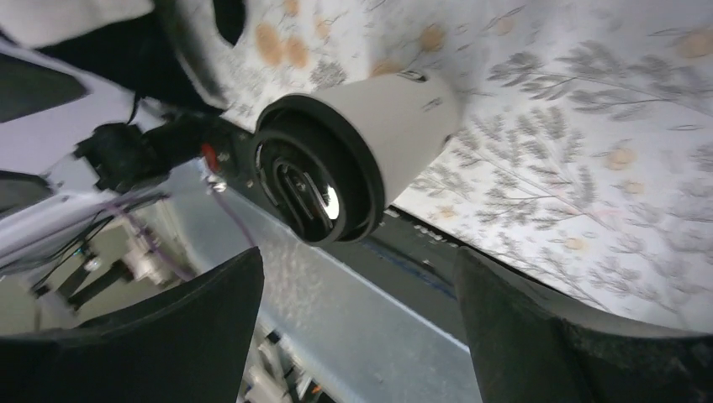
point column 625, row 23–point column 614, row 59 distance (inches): 0.7
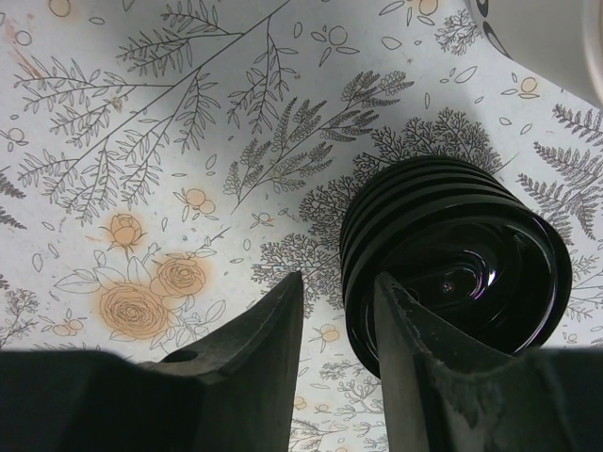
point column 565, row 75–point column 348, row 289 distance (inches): 4.0
